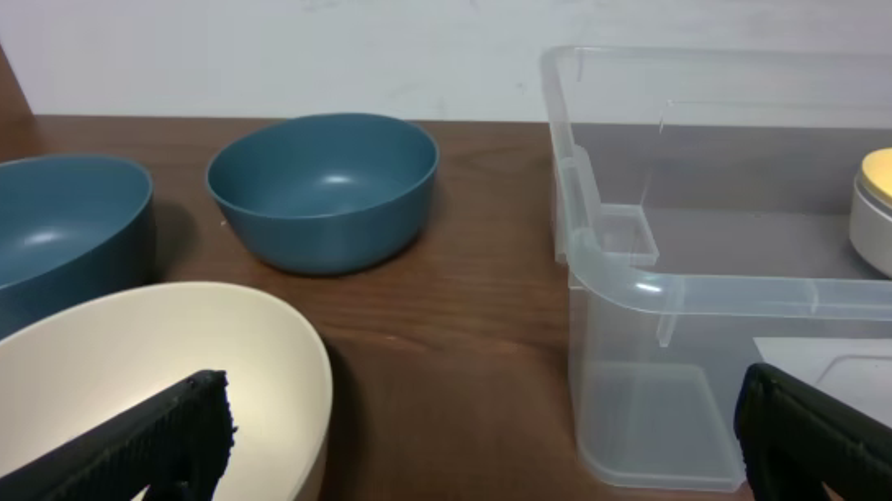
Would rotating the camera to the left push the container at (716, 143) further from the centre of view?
yes
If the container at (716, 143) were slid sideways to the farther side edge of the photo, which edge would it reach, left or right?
left
